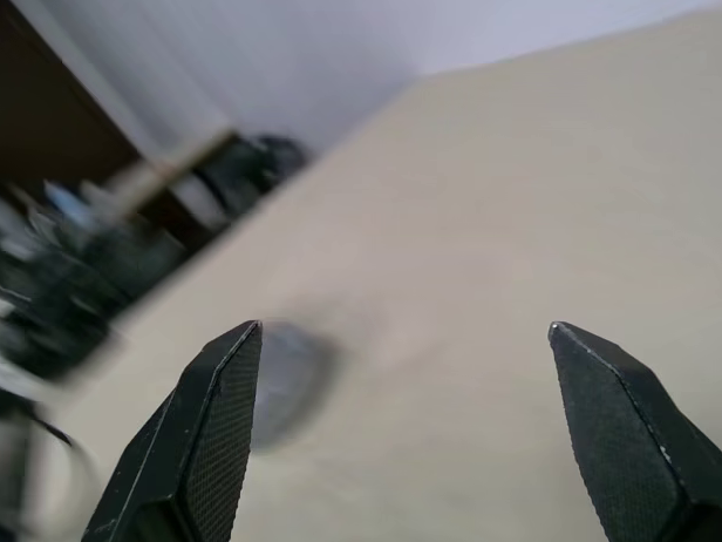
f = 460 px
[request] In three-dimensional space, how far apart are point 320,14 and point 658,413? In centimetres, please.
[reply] The distance separating point 320,14 and point 658,413 is roughly 96.4 centimetres.
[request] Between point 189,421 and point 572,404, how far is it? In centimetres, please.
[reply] A straight line from point 572,404 to point 189,421 would be 7.3 centimetres long.
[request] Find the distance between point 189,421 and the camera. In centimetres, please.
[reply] The scene depth at point 189,421 is 6.9 centimetres.
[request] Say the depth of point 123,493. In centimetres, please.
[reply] The range from the camera to point 123,493 is 6.0 centimetres.
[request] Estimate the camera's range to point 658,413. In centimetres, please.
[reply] The range from the camera to point 658,413 is 7.0 centimetres.
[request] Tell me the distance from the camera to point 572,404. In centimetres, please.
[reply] Point 572,404 is at a depth of 9.3 centimetres.
